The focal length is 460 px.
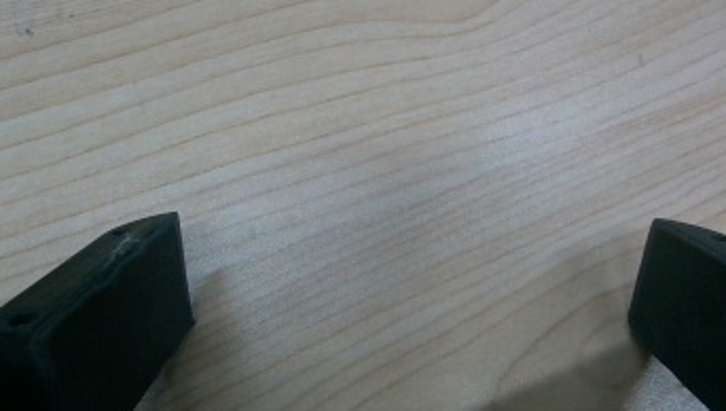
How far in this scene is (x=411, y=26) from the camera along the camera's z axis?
132 millimetres

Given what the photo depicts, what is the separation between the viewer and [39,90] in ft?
0.402

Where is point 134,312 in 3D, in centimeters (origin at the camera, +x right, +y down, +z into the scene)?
(-3.5, 1.6, 7.0)

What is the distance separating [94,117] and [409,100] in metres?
0.081

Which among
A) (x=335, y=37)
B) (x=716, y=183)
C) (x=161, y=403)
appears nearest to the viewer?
(x=161, y=403)

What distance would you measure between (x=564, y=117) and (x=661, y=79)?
0.104 feet

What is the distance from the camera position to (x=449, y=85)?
0.402ft

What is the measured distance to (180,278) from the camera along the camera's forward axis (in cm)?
8.2

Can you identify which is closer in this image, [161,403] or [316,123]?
[161,403]

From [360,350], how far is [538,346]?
36 mm

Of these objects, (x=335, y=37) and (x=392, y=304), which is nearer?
(x=392, y=304)

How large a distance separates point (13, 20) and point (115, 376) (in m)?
0.123

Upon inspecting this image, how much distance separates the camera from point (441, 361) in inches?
3.60

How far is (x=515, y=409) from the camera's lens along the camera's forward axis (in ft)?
0.286

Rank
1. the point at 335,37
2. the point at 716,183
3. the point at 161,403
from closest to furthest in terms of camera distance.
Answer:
the point at 161,403
the point at 716,183
the point at 335,37

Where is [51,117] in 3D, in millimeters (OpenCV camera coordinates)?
(-80, -23, 119)

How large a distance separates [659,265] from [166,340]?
85 millimetres

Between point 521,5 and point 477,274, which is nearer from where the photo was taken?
point 477,274

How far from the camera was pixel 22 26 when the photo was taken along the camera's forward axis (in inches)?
5.23

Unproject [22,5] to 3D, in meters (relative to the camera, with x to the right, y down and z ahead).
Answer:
(-0.100, -0.059, 0.137)

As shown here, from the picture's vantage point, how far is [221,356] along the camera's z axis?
0.092 metres

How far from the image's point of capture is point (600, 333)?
0.308 feet

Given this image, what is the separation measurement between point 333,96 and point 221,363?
70 mm
